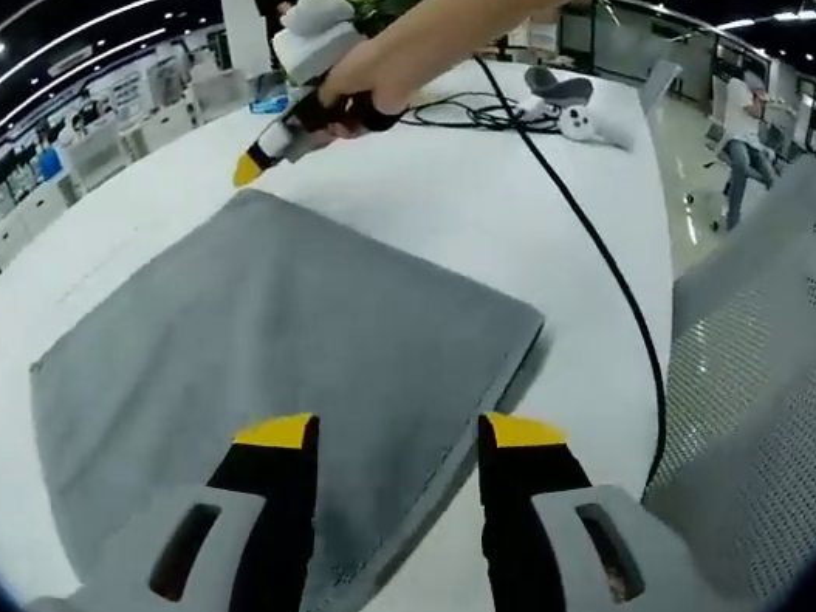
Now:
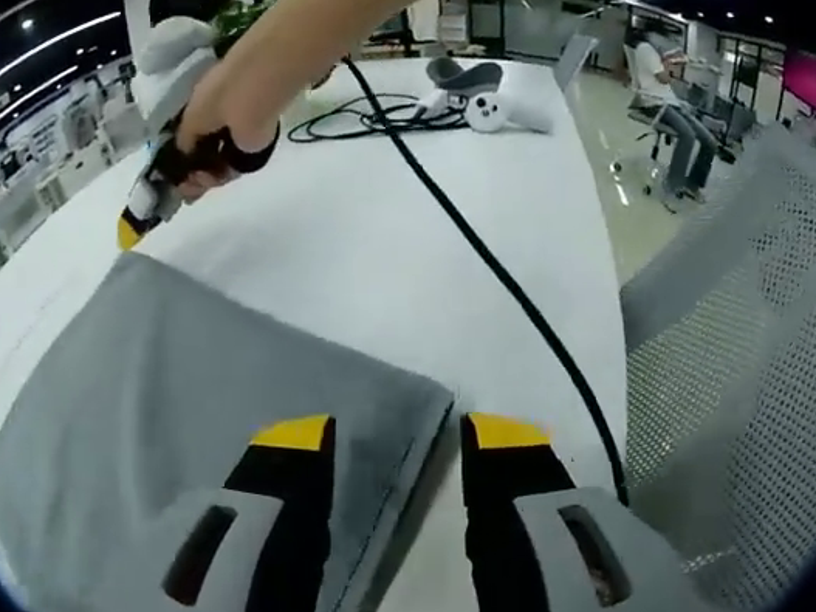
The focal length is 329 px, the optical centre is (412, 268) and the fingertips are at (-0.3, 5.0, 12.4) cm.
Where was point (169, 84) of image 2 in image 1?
[315, 47]
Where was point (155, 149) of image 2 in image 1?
[296, 99]
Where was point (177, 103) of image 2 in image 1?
[322, 64]
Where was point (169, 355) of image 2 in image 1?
[297, 276]
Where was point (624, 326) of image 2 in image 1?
[673, 313]
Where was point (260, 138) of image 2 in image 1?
[399, 104]
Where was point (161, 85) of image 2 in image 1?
[307, 48]
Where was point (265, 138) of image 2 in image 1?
[402, 105]
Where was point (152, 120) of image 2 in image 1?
[295, 74]
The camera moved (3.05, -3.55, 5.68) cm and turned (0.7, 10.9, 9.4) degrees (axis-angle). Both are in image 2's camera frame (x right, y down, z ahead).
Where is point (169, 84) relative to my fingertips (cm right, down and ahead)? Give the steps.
In image 1: (315, 47)
Lens distortion: too large to triangulate
Depth by eye ≈ 14.8 cm
Right of the camera ≈ -16.3 cm
Down from the camera ≈ -12.3 cm
Offset = (right, down, depth) - fingertips = (-16.3, -12.3, 14.8) - (-0.3, 5.0, 12.4) = (-16.0, -17.3, 2.4) cm
Would closing now pinch that exact spot? no
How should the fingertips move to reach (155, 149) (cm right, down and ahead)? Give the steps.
In image 1: (296, 99)
Lens distortion: too large to triangulate
Depth by eye ≈ 16.7 cm
Right of the camera ≈ -18.1 cm
Down from the camera ≈ -8.4 cm
Offset = (right, down, depth) - fingertips = (-18.1, -8.4, 16.7) - (-0.3, 5.0, 12.4) = (-17.8, -13.4, 4.3) cm
Would closing now pinch that exact spot? no
